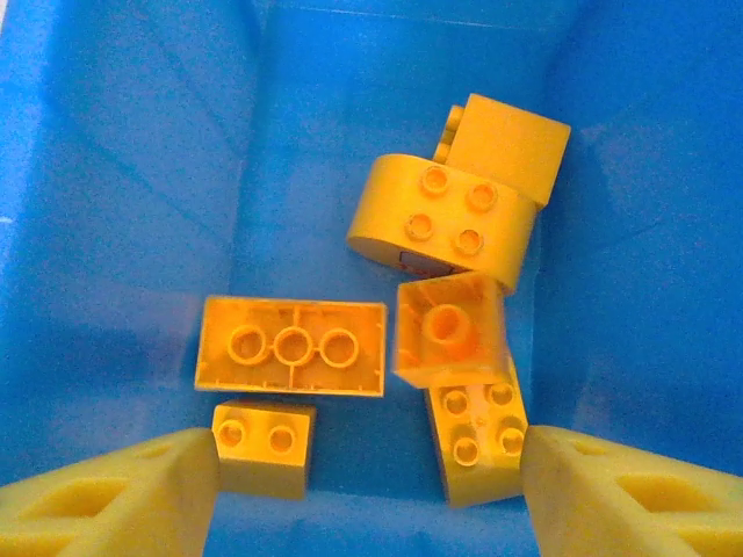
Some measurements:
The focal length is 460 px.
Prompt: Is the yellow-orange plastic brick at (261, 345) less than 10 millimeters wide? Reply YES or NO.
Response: NO

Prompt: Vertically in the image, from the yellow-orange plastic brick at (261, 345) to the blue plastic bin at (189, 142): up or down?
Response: up

